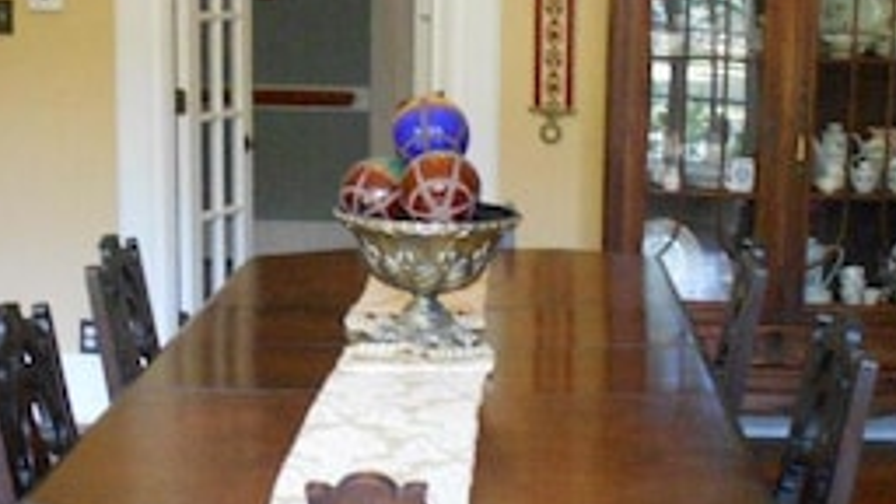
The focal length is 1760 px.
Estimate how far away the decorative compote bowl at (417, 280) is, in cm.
291.2
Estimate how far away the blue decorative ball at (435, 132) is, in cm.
310.0
